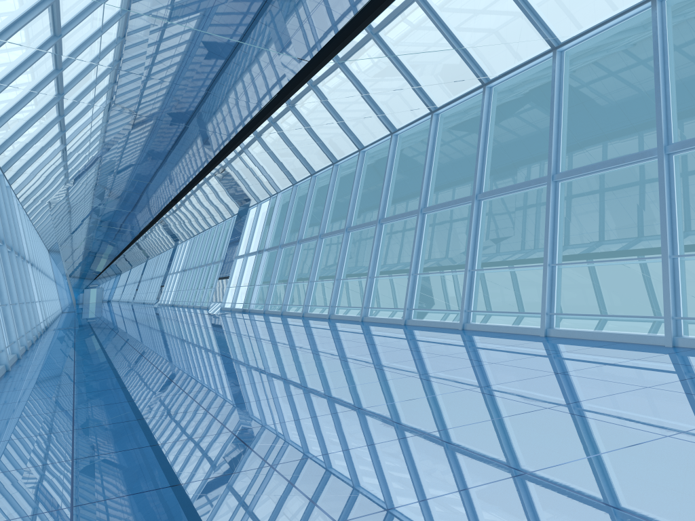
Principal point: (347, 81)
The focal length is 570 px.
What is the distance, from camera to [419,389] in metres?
5.05

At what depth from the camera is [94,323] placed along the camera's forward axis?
21577mm

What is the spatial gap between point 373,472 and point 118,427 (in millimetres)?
2467

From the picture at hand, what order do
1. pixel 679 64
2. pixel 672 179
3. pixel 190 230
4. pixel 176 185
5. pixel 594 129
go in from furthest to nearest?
1. pixel 679 64
2. pixel 594 129
3. pixel 190 230
4. pixel 176 185
5. pixel 672 179

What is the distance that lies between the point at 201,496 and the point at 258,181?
50.3 ft

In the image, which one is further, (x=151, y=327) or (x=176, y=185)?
(x=151, y=327)

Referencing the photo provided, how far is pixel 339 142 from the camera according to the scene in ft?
46.9

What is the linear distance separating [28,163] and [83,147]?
10.7 feet

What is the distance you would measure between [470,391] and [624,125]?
53865 mm

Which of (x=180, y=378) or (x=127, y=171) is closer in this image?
(x=180, y=378)

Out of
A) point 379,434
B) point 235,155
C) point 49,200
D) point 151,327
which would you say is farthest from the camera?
point 49,200

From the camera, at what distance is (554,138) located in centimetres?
931

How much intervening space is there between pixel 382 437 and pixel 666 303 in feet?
14.6

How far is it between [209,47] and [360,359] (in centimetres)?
430

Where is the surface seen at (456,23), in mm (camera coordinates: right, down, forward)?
(1332, -711, 7028)

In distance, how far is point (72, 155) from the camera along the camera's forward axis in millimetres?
13382

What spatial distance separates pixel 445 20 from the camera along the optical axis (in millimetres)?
6809

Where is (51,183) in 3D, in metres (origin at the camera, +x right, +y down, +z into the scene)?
(-8.74, 3.02, 16.99)

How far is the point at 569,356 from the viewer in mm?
6174

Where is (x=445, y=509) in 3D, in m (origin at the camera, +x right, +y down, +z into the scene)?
(0.42, 1.84, 2.47)

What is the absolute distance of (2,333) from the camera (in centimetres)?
876

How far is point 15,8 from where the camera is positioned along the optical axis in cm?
673

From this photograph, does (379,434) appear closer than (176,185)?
Yes
